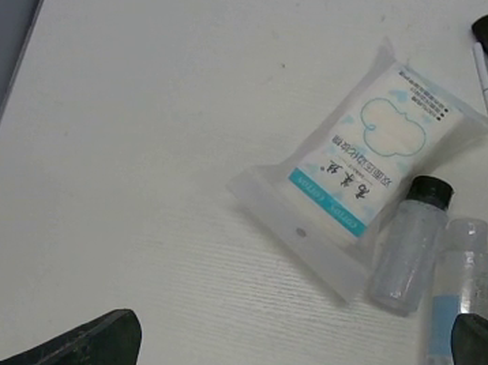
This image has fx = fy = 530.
Passing an item from the spot of the black cap @ (x=431, y=191) to the spot of the blue label @ (x=300, y=179), which image direction does it move: right or left?
[A] left [B] right
[A] left
Is the black cap @ (x=431, y=191) inside a full-height crop that spans from the image's left edge to the gripper?
[A] no [B] yes
[A] no
